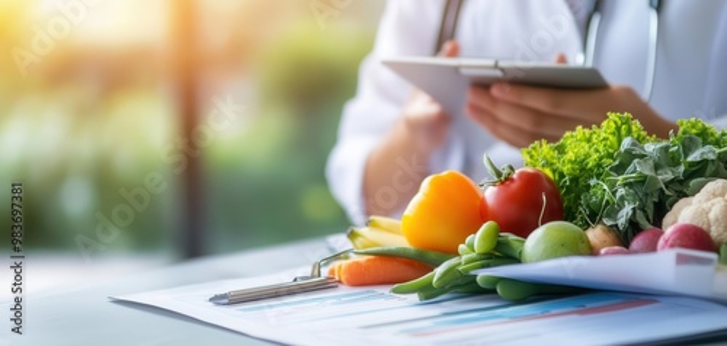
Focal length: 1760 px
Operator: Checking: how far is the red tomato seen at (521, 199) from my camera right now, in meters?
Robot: 1.51 meters.
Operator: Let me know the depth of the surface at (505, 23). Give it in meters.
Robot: 2.27 meters.
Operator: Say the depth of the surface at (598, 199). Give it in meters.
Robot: 1.46 meters.
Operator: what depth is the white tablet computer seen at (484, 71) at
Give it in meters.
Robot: 1.89 meters.
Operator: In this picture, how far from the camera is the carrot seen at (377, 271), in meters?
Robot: 1.53 meters.
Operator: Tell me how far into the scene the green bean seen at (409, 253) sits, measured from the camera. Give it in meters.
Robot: 1.53 meters.
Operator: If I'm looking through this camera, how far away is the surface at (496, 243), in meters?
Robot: 1.45 meters.
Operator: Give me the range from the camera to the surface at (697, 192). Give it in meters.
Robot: 1.42 meters.
